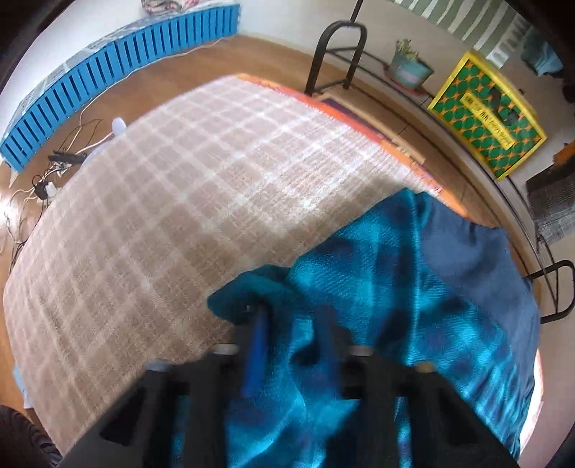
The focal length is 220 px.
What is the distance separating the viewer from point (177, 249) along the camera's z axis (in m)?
0.17

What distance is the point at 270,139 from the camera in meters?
0.23

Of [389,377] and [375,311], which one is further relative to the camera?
[375,311]

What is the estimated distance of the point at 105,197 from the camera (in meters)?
0.18

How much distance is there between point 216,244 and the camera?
17.9cm

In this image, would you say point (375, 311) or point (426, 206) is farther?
point (426, 206)

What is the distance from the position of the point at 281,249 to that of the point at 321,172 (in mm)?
95

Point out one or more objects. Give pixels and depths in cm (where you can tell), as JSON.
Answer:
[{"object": "potted plant", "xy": [408, 66]}, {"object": "black metal rack", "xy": [338, 54]}, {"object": "blue slatted barrier", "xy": [108, 79]}, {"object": "blanket", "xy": [179, 201], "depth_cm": 18.8}, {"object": "yellow-green crate", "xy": [484, 115]}]

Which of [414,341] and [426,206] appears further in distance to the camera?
[426,206]

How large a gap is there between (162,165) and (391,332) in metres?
0.28

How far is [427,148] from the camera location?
0.74 m

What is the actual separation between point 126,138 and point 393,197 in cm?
34.9

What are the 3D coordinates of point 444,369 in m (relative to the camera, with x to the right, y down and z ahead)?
(0.137, 0.107, 0.138)

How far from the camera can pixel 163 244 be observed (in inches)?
6.81

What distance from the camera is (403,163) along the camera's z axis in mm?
245

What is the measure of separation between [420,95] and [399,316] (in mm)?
738

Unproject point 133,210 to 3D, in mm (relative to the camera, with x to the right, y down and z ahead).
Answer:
(-158, -39, 179)

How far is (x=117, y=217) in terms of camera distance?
0.572ft
